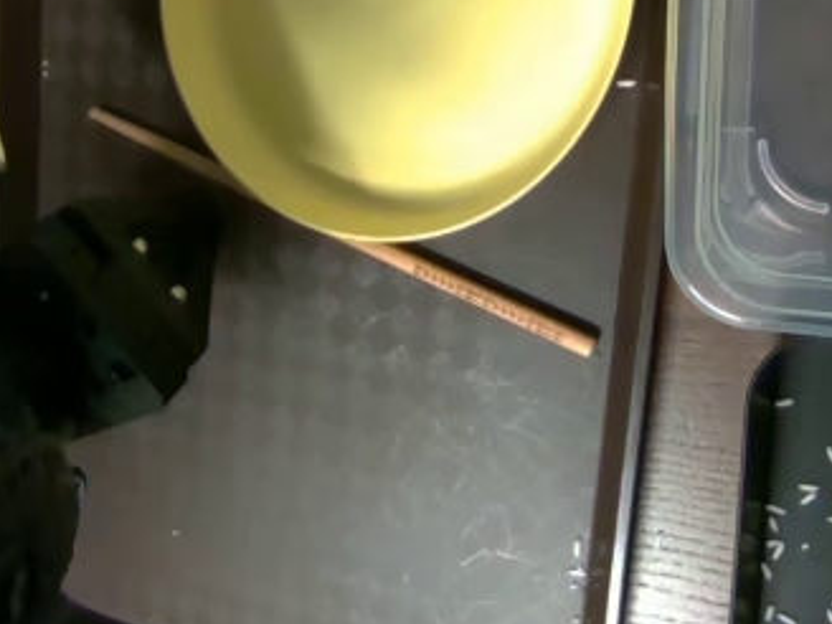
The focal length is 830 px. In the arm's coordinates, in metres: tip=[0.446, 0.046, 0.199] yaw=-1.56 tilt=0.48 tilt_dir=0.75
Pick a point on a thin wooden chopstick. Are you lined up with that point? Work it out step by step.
Thin wooden chopstick: pixel (394, 254)
Where the gripper would land: (665, 267)
Offset right in the picture: about -0.103 m
Offset up in the picture: about -0.001 m
Picture right, in the arm's axes = (cos(yaw), sin(yaw)) = (cos(-1.56), sin(-1.56)) = (0.011, -1.000)
Picture up, in the arm's axes = (-sin(yaw), cos(yaw)) = (1.000, 0.011)
Move = offset right * picture right + offset up * picture up = -0.103 * (0.011, -1.000) + (-0.001) * (1.000, 0.011) = (-0.002, 0.103) m
Target = tip + move = (0.446, 0.046) + (-0.002, 0.103) = (0.444, 0.149) m
Distance to move = sqrt((-0.002)^2 + 0.103^2) = 0.103 m
Lined up (within 0.02 m)? 0.103 >= 0.02, so no
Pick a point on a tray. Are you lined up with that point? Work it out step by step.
Tray: pixel (361, 508)
Where the gripper would land: (665, 267)
Offset right in the picture: about -0.120 m
Offset up in the picture: about -0.108 m
Picture right, in the arm's axes = (cos(yaw), sin(yaw)) = (cos(-1.56), sin(-1.56)) = (0.011, -1.000)
Picture up, in the arm's axes = (-sin(yaw), cos(yaw)) = (1.000, 0.011)
Move = offset right * picture right + offset up * picture up = -0.120 * (0.011, -1.000) + (-0.108) * (1.000, 0.011) = (-0.109, 0.119) m
Target = tip + move = (0.446, 0.046) + (-0.109, 0.119) = (0.337, 0.165) m
Distance to move = sqrt((-0.109)^2 + 0.119^2) = 0.161 m
Lined up (within 0.02 m)? 0.161 >= 0.02, so no
